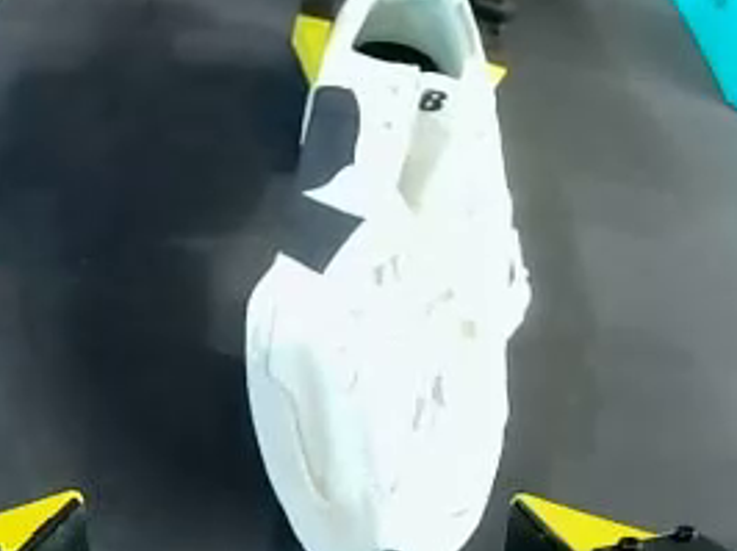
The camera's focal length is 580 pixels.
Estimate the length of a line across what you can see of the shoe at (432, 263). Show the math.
True span ≈ 9.8 cm
Endpoints: (285, 237), (525, 281)
Span in the image = sqrt((525 - 285)^2 + (281 - 237)^2) = 244 px
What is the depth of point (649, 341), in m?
0.282
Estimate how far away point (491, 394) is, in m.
0.205
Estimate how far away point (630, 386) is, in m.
0.270
